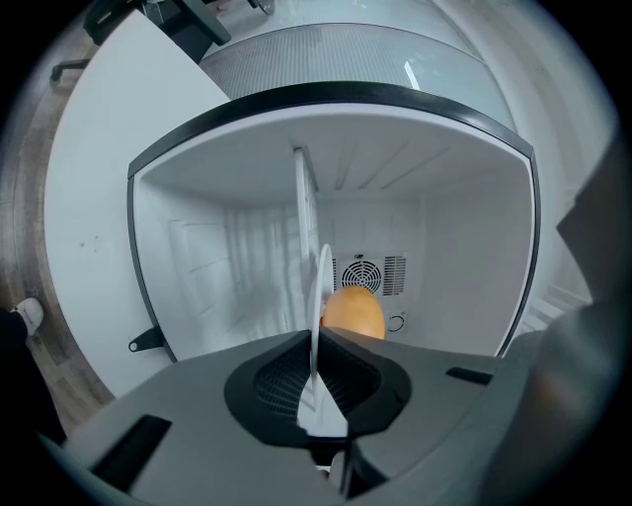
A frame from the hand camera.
Taking depth into account, the surface at [297, 304] and the surface at [335, 197] are 0.231 m apart.
Seen from the camera, the surface at [342, 190] lies at a depth of 0.233 m.
Of the surface at [410, 134] and the round fan grille at [360, 273], the one farther from the camera is the round fan grille at [360, 273].
When the fruit at [353, 310] and the surface at [380, 361] are compared by camera distance, the farther is the fruit at [353, 310].
In camera coordinates, the surface at [209, 244] has a depth of 0.200 m.
